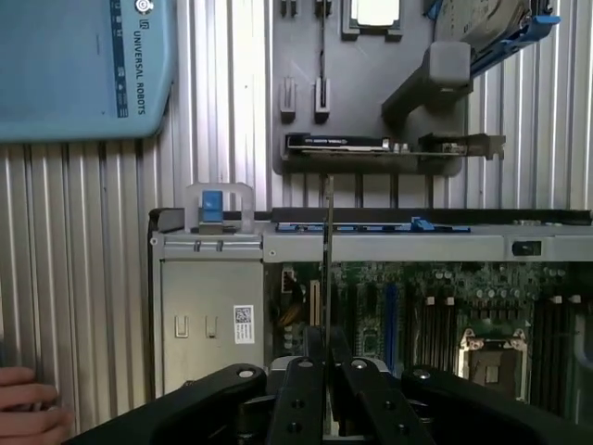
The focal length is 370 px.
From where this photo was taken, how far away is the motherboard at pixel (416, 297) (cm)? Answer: 39.0 cm.
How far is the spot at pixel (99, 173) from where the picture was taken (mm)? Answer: 397 mm.
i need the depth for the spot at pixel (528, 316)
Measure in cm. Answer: 39.5 cm.
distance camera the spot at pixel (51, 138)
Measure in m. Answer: 0.356 m.
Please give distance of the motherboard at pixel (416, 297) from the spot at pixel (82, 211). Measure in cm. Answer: 37.6 cm.
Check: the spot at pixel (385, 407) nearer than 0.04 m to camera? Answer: No.
